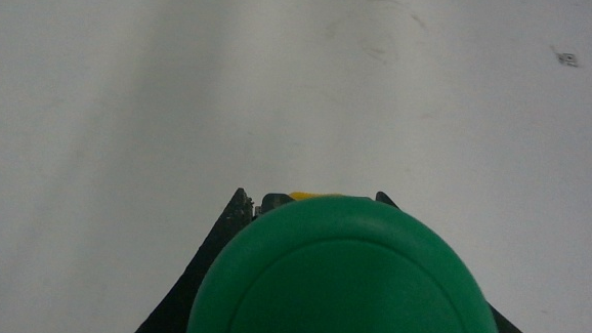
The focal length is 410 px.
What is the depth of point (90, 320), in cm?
20.7
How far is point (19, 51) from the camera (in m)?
0.305
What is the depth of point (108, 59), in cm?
30.3
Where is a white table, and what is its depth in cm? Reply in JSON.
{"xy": [194, 41], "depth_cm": 31.5}
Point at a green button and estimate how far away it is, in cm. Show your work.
Location: (341, 277)
Endpoints: (207, 272), (470, 272)
Size in the image = 470 - 207 = 263 px
Actual size: about 4.1 cm
Depth = focal length * actual size / size in the image = 410 * 4.1 / 263 = 6.4 cm
